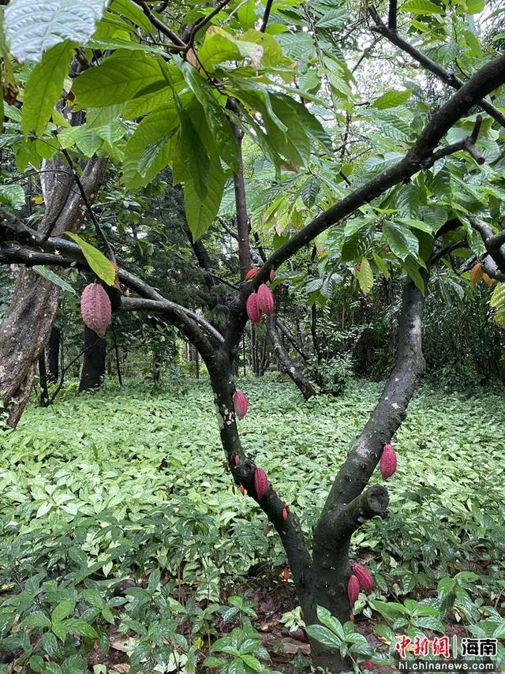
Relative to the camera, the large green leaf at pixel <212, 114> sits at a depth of 1038mm.
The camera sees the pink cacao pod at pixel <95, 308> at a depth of 1346mm.
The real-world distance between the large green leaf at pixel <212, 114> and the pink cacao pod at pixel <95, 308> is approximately 591mm.
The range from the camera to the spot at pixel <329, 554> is 1814mm.
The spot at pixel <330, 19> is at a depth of 1436mm.
